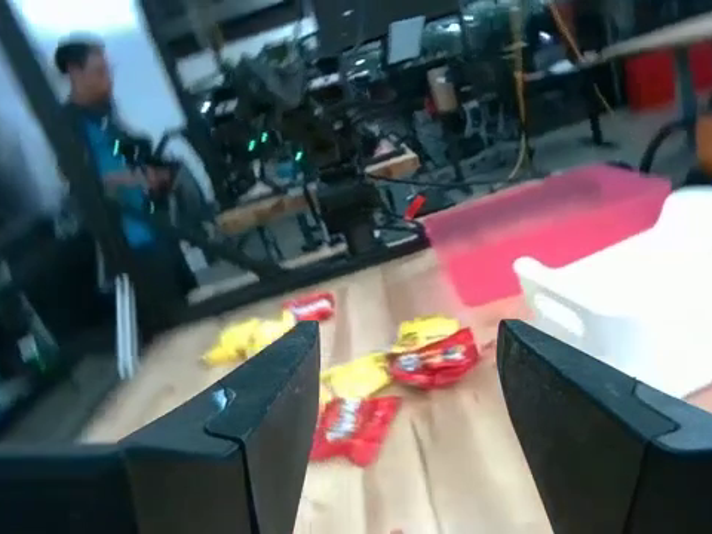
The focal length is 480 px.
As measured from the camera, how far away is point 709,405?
297 millimetres

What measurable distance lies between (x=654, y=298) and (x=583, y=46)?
435.7 cm

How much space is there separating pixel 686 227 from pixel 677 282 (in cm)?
5.0

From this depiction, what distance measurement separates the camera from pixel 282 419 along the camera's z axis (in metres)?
0.073

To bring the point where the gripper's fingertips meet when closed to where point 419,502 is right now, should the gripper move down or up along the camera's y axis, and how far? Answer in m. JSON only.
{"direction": "down", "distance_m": 0.133}

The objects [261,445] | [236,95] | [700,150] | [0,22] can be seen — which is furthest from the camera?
[700,150]

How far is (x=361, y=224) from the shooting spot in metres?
0.758

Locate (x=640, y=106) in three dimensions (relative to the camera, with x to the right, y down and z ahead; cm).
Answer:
(255.7, -144.9, 420.1)

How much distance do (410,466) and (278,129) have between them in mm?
426

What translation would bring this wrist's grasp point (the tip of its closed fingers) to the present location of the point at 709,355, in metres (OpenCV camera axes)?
(0.213, 0.039, 0.190)

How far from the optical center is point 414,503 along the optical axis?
30.7 cm

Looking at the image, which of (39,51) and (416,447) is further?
(39,51)

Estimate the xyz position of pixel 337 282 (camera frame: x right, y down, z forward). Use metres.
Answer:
(-0.028, 0.024, 0.744)

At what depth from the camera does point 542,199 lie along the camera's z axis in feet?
2.190

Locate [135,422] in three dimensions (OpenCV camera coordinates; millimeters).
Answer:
(-241, 170, 536)

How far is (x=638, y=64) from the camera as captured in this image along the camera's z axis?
13.453ft

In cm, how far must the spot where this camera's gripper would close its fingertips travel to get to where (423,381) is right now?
31.4

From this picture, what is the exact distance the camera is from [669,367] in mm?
294

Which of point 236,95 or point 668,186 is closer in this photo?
point 668,186

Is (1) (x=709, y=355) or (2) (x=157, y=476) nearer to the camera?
(2) (x=157, y=476)

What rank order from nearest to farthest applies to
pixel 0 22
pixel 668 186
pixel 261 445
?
pixel 261 445
pixel 668 186
pixel 0 22

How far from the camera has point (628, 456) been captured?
6.4 centimetres

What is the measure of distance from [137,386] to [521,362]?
2.069 ft

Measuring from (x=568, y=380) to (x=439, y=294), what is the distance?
20.23 inches

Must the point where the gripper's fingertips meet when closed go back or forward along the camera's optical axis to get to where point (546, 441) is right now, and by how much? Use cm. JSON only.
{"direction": "back", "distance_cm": 2.2}

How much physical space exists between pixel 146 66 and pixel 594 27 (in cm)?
357.3

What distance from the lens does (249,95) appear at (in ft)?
1.815
